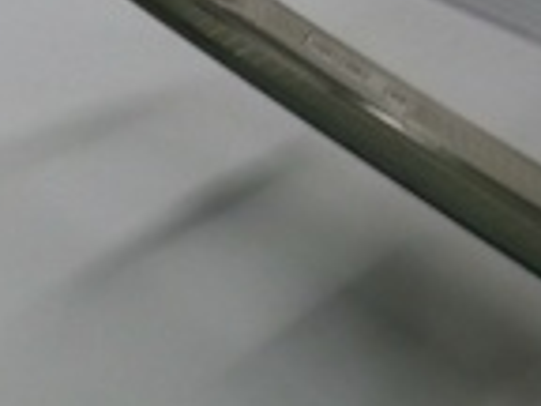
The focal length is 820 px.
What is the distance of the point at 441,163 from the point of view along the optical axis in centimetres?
17.0

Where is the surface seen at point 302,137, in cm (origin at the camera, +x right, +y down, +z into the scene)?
(1.1, -2.5, 32.0)

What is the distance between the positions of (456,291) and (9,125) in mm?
170

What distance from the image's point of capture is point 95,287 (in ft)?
0.80

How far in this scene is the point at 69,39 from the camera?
13.95 inches

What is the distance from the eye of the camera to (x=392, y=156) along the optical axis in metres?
0.17

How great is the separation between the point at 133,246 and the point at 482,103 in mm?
172

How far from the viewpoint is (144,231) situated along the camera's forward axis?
0.27 metres

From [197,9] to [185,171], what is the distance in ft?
0.33

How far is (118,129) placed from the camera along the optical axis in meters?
0.31

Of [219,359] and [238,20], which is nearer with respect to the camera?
[238,20]

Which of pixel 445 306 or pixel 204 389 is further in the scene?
pixel 445 306

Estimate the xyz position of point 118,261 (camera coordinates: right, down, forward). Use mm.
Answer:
(-48, 18, 254)

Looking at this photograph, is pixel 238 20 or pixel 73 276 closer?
pixel 238 20

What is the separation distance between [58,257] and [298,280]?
76mm

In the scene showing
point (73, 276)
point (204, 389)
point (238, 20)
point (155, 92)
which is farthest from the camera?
point (155, 92)

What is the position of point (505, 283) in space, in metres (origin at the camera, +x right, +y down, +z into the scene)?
(0.075, 0.027, 0.272)

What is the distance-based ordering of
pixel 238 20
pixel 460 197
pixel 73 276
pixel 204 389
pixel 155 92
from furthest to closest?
pixel 155 92, pixel 73 276, pixel 204 389, pixel 238 20, pixel 460 197

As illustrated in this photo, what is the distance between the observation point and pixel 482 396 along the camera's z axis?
233 mm

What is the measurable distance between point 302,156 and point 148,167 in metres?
0.06

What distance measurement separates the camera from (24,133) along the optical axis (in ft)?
0.98

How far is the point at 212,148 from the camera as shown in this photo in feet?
1.00

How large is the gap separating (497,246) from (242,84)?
196 millimetres
